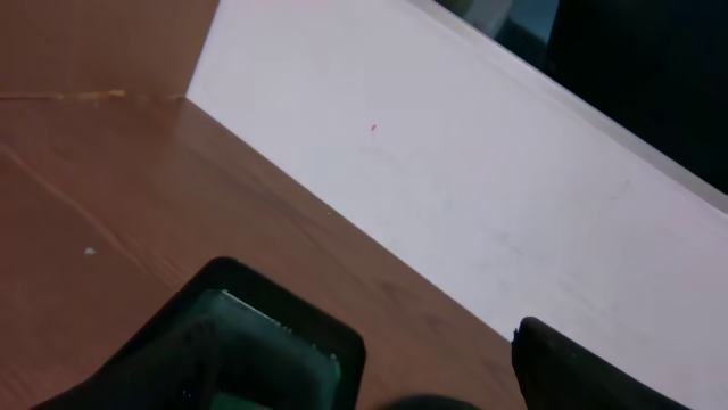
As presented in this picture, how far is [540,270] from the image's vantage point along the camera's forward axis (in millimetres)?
615

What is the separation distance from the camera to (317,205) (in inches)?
26.67

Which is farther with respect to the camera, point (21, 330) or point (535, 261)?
point (535, 261)

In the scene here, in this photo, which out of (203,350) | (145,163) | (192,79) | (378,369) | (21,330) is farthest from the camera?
(192,79)

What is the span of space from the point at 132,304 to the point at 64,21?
391 millimetres

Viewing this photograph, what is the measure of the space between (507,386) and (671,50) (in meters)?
0.531

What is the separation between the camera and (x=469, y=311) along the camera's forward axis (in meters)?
0.661

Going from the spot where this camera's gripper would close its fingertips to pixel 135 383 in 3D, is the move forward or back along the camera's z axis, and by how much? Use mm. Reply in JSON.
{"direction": "back", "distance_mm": 32}

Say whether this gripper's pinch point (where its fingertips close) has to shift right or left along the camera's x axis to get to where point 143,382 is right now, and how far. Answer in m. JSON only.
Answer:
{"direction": "left", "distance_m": 0.038}

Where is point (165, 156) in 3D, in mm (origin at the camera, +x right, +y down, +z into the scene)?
(-300, -74, 550)

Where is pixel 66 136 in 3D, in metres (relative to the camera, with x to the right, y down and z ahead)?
(-0.388, -0.090, 0.473)

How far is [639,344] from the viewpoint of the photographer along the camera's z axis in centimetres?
60.1

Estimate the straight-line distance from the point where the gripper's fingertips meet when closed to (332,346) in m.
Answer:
0.332

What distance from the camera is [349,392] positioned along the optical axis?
0.358 m

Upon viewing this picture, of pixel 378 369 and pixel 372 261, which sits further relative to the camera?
pixel 372 261

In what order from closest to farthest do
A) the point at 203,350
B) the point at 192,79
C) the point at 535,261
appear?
the point at 203,350 → the point at 535,261 → the point at 192,79

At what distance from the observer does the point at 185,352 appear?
7.9 centimetres

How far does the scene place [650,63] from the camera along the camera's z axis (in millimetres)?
520

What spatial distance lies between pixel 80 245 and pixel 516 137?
1.880ft

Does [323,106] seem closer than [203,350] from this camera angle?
No

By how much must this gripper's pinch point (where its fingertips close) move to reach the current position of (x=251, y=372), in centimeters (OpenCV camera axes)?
(-10.7, 12.5, 25.3)

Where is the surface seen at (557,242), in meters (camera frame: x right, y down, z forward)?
(0.310, 0.058, 0.593)

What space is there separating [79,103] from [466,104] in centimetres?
58.2

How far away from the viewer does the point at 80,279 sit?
335 millimetres

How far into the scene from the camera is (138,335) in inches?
11.17

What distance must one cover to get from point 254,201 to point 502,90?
416mm

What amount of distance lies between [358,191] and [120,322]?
16.85 inches
